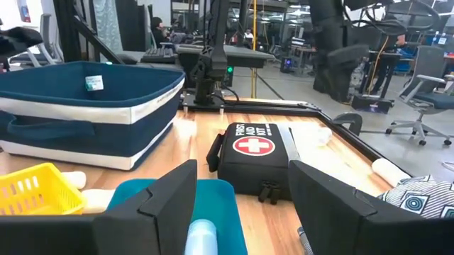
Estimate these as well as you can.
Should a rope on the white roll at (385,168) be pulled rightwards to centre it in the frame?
No.

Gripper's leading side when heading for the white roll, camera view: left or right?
Right.

